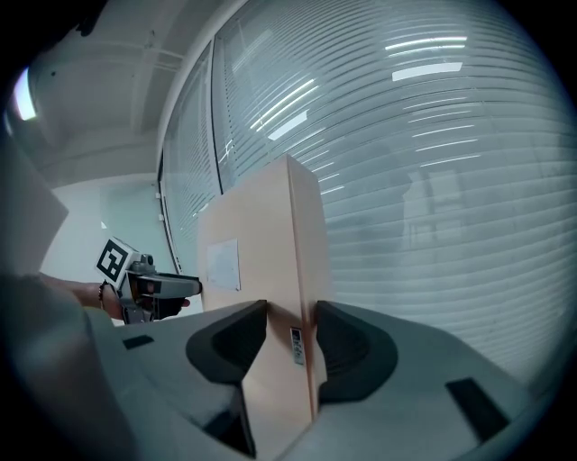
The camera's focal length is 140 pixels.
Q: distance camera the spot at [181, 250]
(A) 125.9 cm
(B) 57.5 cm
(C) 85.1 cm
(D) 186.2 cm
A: (C) 85.1 cm
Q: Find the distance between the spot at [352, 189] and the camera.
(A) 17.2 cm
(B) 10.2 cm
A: (A) 17.2 cm
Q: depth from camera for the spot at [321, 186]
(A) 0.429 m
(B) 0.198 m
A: (B) 0.198 m
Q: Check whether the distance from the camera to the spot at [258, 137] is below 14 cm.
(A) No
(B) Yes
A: (A) No
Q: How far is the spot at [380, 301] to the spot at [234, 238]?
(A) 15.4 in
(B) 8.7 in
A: (B) 8.7 in
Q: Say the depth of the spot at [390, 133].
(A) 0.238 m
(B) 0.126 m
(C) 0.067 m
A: (B) 0.126 m
